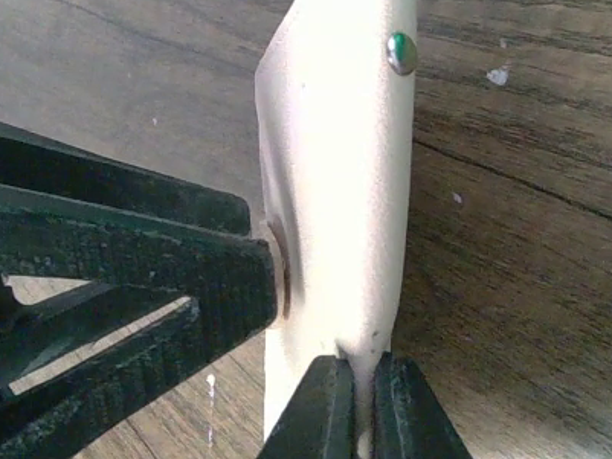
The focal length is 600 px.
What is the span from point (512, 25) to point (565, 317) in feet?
0.221

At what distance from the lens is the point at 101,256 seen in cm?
9.6

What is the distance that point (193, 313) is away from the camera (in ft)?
0.350

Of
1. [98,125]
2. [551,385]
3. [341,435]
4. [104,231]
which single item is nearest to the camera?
[341,435]

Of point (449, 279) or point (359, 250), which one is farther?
point (449, 279)

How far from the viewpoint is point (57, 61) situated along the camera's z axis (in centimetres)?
29.7

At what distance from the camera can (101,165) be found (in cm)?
13.2

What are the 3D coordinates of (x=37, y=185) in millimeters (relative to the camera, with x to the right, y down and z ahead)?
(-57, -10, 132)

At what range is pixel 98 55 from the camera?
10.60 inches

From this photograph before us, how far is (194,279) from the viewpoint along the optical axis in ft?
0.341

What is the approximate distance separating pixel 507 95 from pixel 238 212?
0.068 metres

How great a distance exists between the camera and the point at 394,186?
0.091 meters

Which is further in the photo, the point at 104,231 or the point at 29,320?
the point at 29,320

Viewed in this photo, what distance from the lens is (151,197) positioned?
5.36 inches

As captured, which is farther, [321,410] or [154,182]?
[154,182]

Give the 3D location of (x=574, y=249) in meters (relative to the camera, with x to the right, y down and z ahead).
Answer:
(0.056, 0.004, 0.122)

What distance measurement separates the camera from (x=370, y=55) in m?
0.090

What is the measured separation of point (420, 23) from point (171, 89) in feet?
0.367

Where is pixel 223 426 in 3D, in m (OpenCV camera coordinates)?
(-0.026, 0.062, 0.197)

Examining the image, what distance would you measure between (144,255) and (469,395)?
0.082 meters

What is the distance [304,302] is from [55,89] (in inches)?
9.23

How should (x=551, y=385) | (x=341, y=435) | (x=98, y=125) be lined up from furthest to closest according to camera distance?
(x=98, y=125)
(x=551, y=385)
(x=341, y=435)

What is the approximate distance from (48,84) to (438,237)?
238 mm
